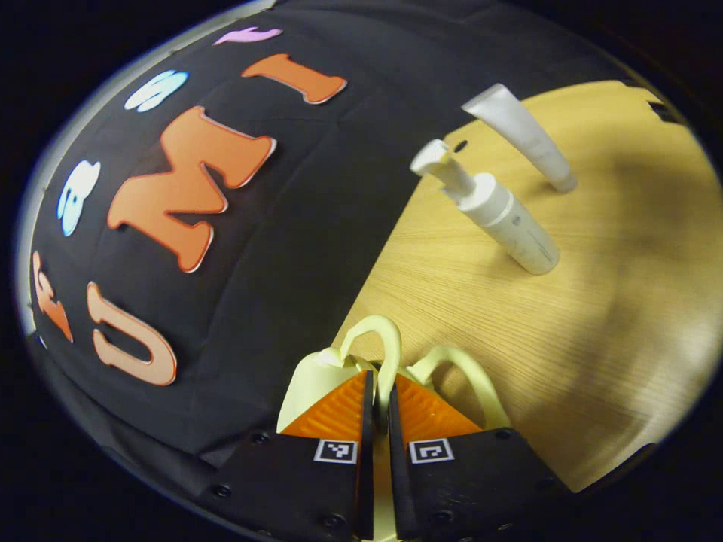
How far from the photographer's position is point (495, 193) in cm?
16.6

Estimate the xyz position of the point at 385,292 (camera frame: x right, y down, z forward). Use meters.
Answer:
(0.060, 0.060, 0.583)

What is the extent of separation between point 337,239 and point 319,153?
293 millimetres

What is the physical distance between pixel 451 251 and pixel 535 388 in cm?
31.9

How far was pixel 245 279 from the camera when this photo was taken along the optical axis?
589 millimetres

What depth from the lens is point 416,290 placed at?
0.467m

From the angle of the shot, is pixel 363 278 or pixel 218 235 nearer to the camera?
pixel 218 235

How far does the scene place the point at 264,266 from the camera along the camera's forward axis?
606 millimetres

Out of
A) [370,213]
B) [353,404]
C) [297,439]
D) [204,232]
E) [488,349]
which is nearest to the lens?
[297,439]

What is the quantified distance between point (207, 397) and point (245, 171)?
78.3 centimetres

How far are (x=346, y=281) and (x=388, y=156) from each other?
0.475 metres

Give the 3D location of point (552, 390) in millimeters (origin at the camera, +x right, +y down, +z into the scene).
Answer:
(179, 128, 146)

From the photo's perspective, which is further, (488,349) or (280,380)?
(280,380)

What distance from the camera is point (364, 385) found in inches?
4.84

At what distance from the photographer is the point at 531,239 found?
0.191 meters

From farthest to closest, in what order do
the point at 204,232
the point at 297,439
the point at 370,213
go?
the point at 370,213 → the point at 204,232 → the point at 297,439

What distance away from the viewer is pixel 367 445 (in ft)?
0.218

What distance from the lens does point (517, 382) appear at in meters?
0.188

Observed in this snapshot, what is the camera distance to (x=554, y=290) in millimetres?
201

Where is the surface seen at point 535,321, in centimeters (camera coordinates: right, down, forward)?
(19.0, 6.2, 20.8)

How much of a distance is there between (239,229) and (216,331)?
1.063 feet

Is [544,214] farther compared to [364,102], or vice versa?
[364,102]

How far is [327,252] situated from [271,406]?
24.81 inches
